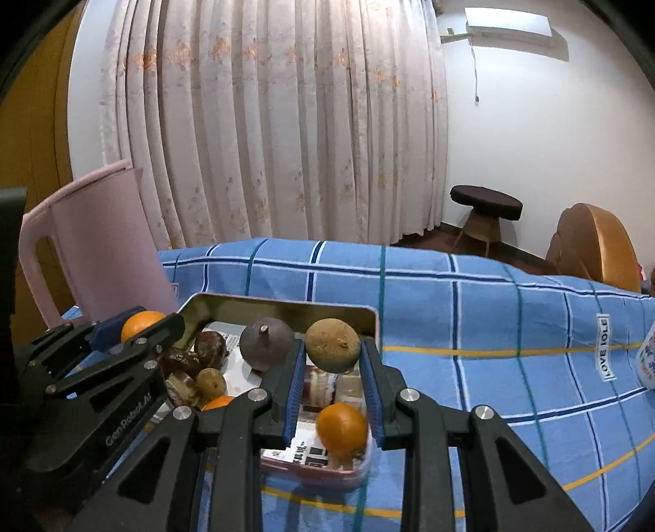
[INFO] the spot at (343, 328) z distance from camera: 11.6 cm
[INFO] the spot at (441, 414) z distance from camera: 6.6 cm
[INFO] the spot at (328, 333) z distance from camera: 11.2 cm
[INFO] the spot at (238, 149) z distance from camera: 80.8 cm
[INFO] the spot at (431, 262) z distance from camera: 26.0 cm
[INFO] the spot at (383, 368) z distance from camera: 9.4 cm
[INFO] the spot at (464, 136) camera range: 178.2 cm
